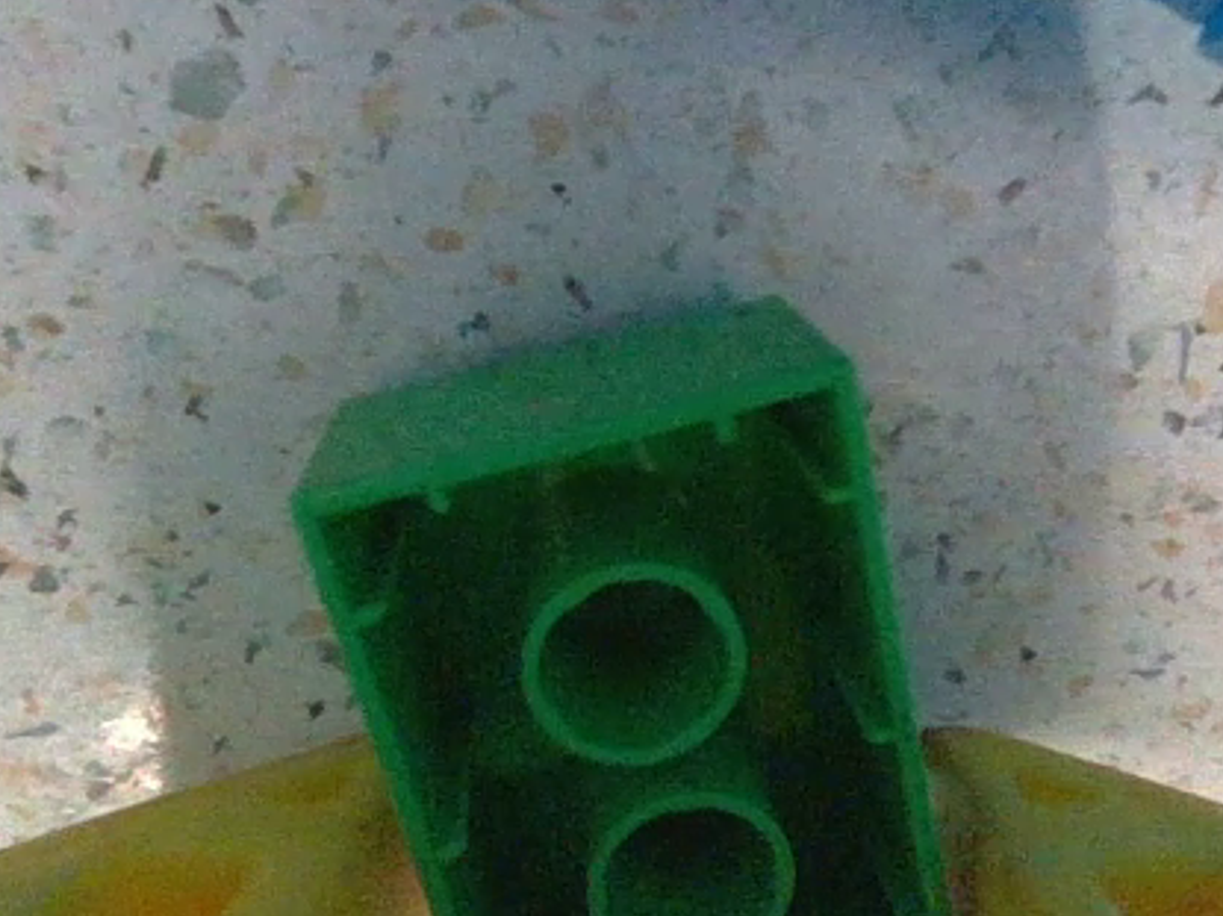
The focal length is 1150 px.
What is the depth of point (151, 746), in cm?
8.8
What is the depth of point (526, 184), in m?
0.08
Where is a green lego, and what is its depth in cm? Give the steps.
Pixel: (602, 558)
Endpoints: (389, 775), (900, 657)
Size in the image = √((900 - 389)² + (775 - 657)²) = 524 px
Actual size ≈ 3.2 cm
Distance from the camera = focal length · actual size / size in the image = 1150 · 3.2 / 524 = 7.0 cm
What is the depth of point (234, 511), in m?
0.09
